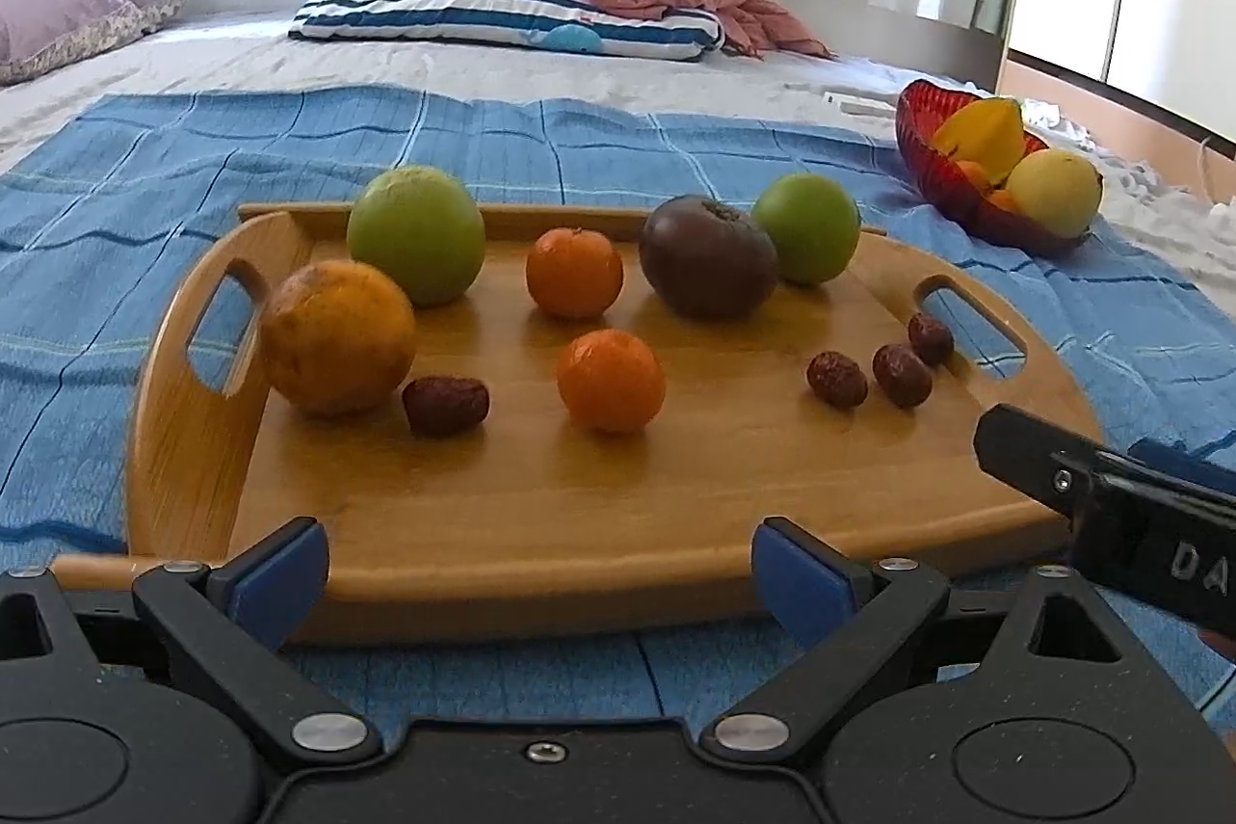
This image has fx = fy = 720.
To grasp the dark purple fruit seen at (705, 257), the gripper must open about 63 millimetres.
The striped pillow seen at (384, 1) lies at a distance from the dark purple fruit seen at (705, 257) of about 973 millimetres.
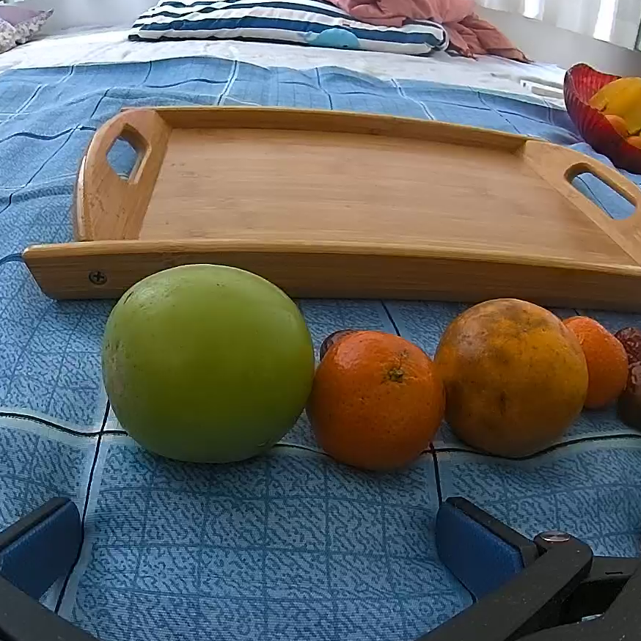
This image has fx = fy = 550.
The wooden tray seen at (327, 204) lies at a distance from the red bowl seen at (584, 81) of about 552 millimetres.
